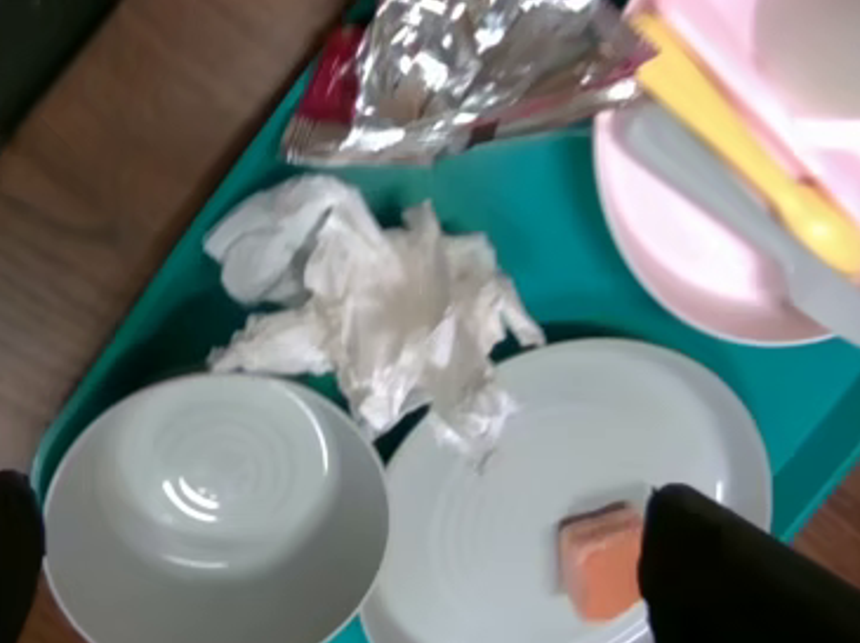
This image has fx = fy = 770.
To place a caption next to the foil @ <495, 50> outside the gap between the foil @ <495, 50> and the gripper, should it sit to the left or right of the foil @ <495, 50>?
right
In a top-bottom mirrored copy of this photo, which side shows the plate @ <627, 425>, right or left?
right
